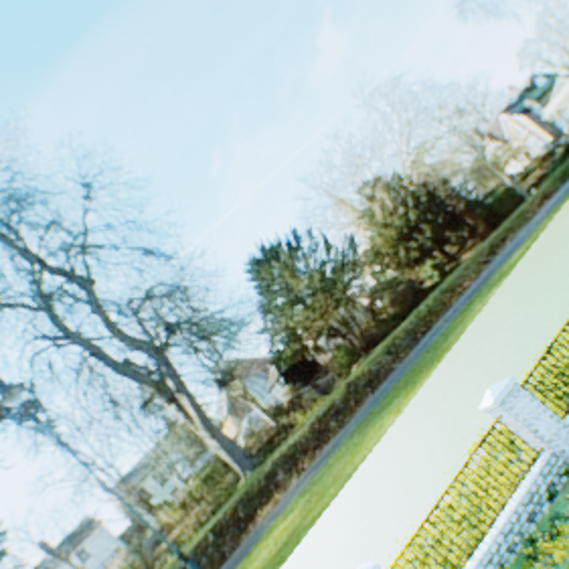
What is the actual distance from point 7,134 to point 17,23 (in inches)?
381

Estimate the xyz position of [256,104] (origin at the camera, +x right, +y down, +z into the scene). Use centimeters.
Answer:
(-280, -1719, 6519)

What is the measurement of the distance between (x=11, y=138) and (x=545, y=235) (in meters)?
49.2

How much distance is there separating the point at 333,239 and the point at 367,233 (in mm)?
3586

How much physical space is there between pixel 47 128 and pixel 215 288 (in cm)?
2207

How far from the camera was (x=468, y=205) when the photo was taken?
64.9 meters

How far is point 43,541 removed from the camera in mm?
63174

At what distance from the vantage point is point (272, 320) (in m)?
69.2

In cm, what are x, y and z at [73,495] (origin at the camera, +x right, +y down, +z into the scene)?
(-2166, 2181, 6467)

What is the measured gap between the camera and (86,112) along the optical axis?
2488 inches

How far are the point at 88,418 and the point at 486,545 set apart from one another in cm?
5846

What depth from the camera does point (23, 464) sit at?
63765 millimetres

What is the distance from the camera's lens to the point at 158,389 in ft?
222

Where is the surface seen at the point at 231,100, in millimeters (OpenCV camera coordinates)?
(-5166, -17564, 65168)

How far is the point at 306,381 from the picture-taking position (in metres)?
68.7

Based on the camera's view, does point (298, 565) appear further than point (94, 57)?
No

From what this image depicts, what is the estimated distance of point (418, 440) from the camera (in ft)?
116

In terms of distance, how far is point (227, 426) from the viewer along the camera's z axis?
68185 millimetres

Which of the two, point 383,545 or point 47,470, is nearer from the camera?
point 383,545

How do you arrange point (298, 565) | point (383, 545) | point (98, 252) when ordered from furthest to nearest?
point (98, 252) > point (298, 565) > point (383, 545)

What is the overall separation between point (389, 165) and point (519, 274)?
1986cm

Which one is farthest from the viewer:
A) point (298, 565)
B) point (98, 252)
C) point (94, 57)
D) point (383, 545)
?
point (98, 252)
